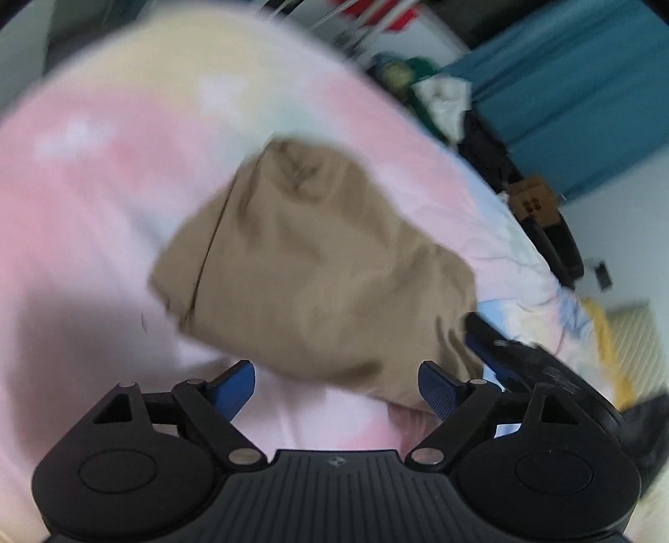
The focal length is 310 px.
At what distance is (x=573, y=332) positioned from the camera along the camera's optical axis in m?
0.990

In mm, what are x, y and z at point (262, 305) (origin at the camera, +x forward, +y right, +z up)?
(210, -52, -8)

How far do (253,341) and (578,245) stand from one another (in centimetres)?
225.4

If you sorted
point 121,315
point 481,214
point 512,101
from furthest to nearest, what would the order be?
point 512,101
point 481,214
point 121,315

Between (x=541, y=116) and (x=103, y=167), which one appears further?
(x=541, y=116)

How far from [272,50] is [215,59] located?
4.34 inches

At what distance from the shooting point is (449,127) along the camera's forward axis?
3.588ft

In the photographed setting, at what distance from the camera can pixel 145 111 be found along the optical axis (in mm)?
206

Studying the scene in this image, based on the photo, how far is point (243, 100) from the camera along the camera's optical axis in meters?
0.285

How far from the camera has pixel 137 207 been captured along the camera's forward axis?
0.184 meters

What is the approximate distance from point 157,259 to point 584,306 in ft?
5.610

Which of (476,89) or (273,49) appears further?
(476,89)

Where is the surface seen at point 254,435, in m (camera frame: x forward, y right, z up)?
(0.186, -0.056, -0.094)

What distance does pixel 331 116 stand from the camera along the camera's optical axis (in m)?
0.382

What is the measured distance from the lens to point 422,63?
3.707 ft

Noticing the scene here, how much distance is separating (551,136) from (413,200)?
69.08 inches

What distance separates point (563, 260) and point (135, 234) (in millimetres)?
2105

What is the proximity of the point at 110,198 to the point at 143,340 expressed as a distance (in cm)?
10.6

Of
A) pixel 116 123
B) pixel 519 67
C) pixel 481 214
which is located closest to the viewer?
pixel 116 123

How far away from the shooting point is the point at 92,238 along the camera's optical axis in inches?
6.17

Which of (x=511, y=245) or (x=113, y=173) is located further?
(x=511, y=245)

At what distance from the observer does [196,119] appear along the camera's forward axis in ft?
0.786

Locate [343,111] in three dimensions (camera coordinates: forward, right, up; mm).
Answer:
(407, 6, 269)
